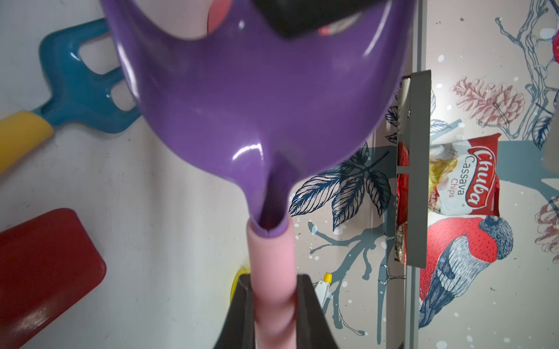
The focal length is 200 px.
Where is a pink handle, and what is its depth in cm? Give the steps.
Location: (266, 282)
Edges: (251, 286), (296, 283)
Span in the image = √((296 − 251)² + (286 − 283)²) = 45 px
Actual span ≈ 1.7 cm
Depth = focal length × actual span ÷ span in the image = 200 × 1.7 ÷ 45 = 7.6 cm
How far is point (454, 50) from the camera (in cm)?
53.6
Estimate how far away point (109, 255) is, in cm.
17.3
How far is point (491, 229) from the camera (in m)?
0.52
